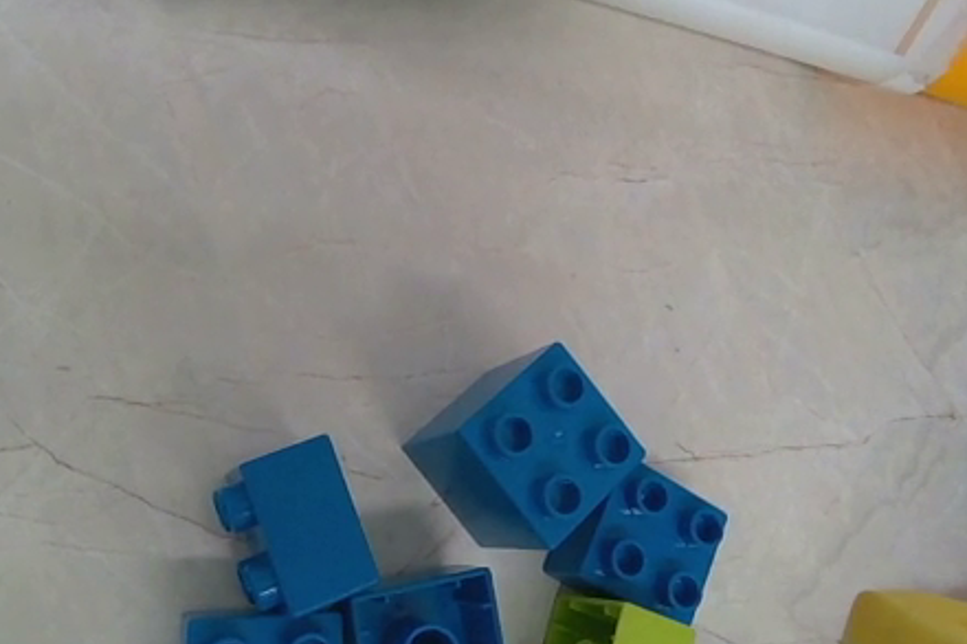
**Question:** Is it true that advancing the gripper 0.06 m would make its fingertips overshoot the blue brick @ (528,449)?
A. Yes
B. No
**Answer:** B

**Question:** Is the gripper to the right or left of the blue brick @ (528,449) in the image?
A. left
B. right
**Answer:** A

